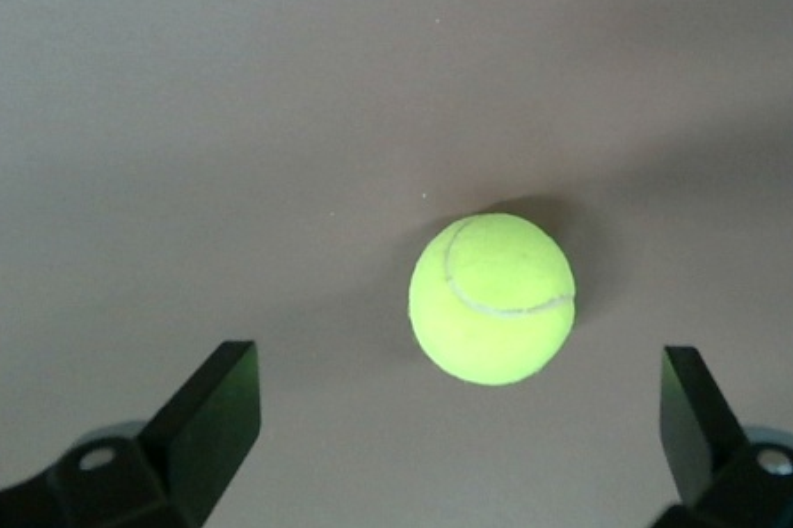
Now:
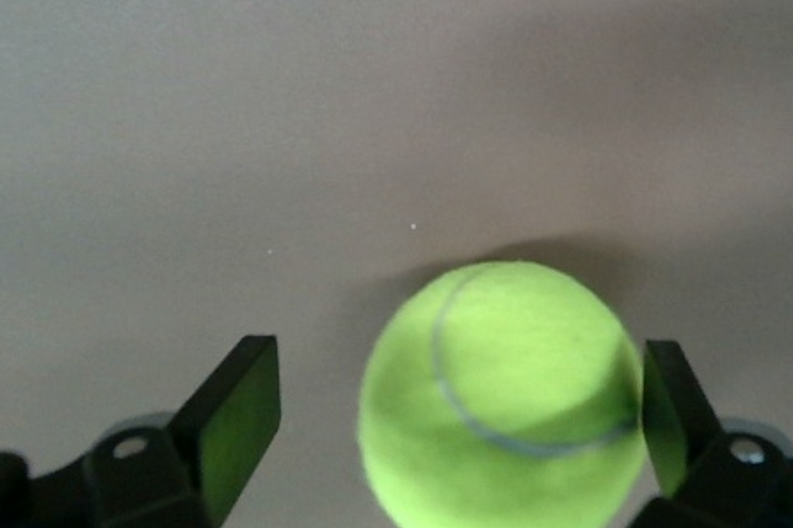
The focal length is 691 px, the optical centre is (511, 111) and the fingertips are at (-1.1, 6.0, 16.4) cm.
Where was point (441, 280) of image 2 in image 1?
[447, 227]
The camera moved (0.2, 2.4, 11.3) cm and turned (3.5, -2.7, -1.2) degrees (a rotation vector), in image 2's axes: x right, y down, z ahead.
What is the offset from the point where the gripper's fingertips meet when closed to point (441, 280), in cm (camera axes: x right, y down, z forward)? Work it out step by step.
Same point in image 1: (447, 227)
Lens distortion: small
Without the rotation = (447, 227) rotated by (-3.5, 2.7, 1.2) degrees = (476, 269)
Parallax in x = 476 − 441 = 35 px
Pixels from centre = 476 − 511 = -35 px
Depth = (focal length × move right − pixels from centre × move ahead) / parallax = (691 × 0.2 − (-35) × 11.3) / 35 = (138.2 − (-395.5)) / 35 = 533.7 / 35 = 15.2 cm
Right of the camera = (x − centre x) × depth / focal length = (441 − 511) × 15.2 / 691 = -1.5 cm
Down from the camera = (y − centre y) × depth / focal length = (280 − 111) × 15.2 / 691 = 3.7 cm
From the fingertips = (right, down, depth) − fingertips = (-1.5, 3.7, 15.2) − (-1.1, 6.0, 16.4) = (-0.4, -2.3, -1.2) cm
Between the fingers? no
